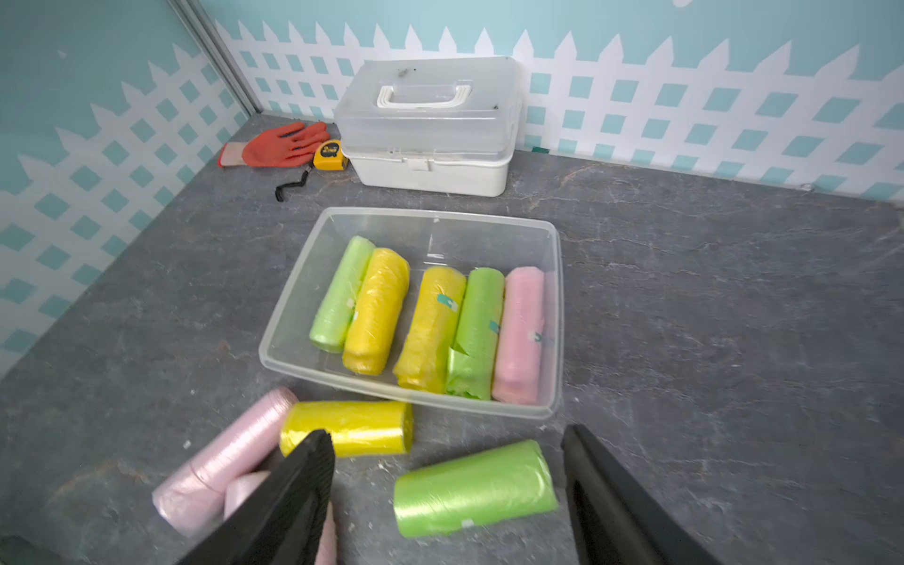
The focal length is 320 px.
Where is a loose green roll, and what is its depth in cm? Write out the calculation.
Location: (475, 489)
Endpoints: (394, 510), (550, 473)
Size in pixels = sqrt((550 - 394)^2 + (510 - 473)^2) = 160 px
True size: about 14.2 cm
Distance = focal length * true size / size in pixels = 320 * 14.2 / 160 = 28.4 cm
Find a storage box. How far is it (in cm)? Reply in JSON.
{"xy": [432, 215], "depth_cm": 39.3}
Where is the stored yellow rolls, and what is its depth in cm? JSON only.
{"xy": [377, 313], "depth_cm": 37.8}
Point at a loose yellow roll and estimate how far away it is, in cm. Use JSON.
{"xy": [350, 429], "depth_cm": 31.6}
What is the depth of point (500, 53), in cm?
49.5
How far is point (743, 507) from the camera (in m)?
0.287
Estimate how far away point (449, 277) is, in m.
0.382
